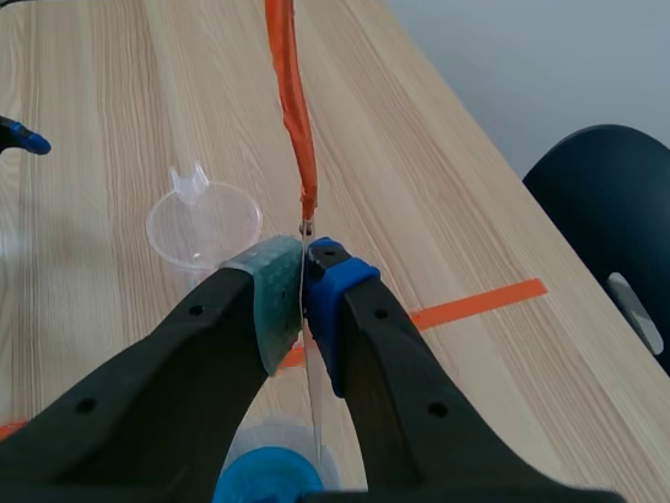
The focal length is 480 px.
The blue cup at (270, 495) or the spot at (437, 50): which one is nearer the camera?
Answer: The blue cup at (270, 495)
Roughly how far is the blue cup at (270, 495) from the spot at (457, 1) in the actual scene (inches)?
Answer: Around 39.9 in
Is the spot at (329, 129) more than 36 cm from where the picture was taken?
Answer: Yes
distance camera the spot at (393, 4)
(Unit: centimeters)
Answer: Around 109.0 cm
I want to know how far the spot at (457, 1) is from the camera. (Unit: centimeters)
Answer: Around 100.6 cm
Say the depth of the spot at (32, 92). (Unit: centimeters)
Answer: Around 61.4 cm
